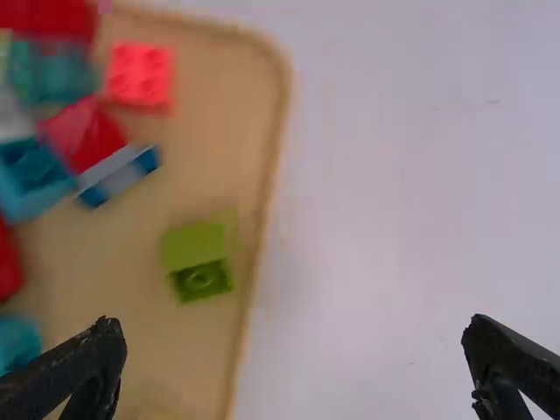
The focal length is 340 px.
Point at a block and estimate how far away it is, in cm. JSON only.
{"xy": [138, 74], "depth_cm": 18.8}
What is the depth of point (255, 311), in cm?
20.8
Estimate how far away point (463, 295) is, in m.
0.223
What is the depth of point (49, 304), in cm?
19.5
